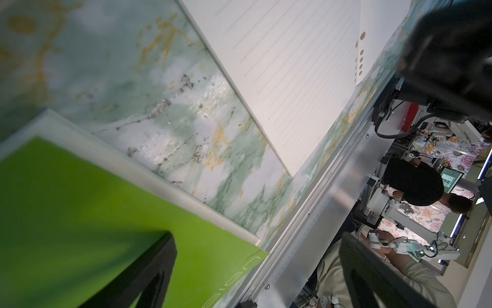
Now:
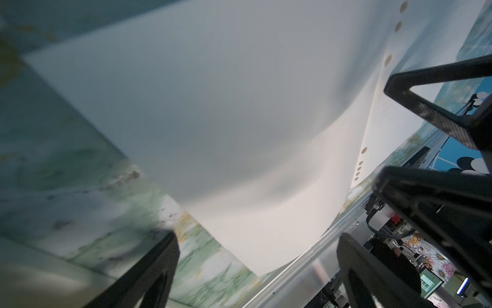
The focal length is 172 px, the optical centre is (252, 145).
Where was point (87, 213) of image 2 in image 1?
[145, 141]
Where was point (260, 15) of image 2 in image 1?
out of view
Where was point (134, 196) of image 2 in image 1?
[173, 123]
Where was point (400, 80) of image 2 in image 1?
moved
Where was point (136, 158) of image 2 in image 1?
[164, 85]
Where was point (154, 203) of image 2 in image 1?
[189, 128]
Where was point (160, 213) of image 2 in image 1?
[196, 137]
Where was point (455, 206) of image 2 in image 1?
moved
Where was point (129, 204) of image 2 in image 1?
[171, 130]
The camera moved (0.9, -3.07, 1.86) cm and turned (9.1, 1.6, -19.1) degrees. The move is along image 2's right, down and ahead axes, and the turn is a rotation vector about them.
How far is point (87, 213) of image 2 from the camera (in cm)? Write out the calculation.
Match in image 1: (145, 141)
Lens distortion: small
With the camera's turn undone = (145, 141) rotated by (-9.1, -1.6, 19.1) degrees = (142, 132)
Disparity in y = 132 - 213 = -81 px
Pixels from centre = 132 - 145 = -13 px
Depth = (focal length × move down - pixels from centre × move ahead) / disparity = (172 × (-3.07) - (-13) × 1.86) / (-81) = (-528.04 - (-24.18)) / (-81) = -503.86 / (-81) = 6.2 cm
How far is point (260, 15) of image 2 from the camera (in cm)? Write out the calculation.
Match in image 1: out of view, so can't triangulate
Depth by eye ≈ 6.2 cm
